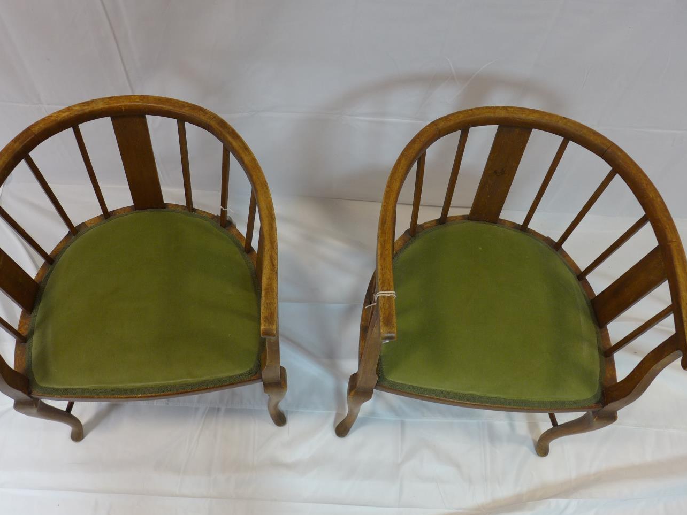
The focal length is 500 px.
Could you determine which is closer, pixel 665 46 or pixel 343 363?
pixel 665 46

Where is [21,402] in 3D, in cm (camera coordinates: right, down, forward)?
(-59, 27, 89)

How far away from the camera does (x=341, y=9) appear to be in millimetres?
985

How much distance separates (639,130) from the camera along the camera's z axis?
1.24 m

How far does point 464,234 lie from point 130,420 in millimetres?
920

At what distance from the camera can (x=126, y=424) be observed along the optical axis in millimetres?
1217

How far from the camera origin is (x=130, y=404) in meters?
1.23

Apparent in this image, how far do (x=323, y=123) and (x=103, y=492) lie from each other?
1.03 m

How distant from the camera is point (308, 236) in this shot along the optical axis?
4.80 ft

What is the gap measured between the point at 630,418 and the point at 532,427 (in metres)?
0.26

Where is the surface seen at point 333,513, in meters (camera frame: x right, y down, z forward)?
(-0.02, 0.59, 1.16)

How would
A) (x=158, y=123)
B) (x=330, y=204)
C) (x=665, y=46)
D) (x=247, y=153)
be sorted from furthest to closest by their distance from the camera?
(x=330, y=204) → (x=158, y=123) → (x=665, y=46) → (x=247, y=153)

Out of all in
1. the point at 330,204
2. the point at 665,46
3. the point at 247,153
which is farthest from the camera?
the point at 330,204

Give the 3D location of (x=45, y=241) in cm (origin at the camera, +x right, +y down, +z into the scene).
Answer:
(-85, -4, 138)

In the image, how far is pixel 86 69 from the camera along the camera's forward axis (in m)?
1.11

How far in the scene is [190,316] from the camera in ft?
3.09

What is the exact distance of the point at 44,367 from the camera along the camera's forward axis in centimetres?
88

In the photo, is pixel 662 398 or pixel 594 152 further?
pixel 662 398

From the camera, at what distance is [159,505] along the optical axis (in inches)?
44.8

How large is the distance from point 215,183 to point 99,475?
817mm

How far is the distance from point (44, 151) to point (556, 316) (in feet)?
4.52

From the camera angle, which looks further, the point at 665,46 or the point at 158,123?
the point at 158,123

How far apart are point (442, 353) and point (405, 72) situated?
613 mm
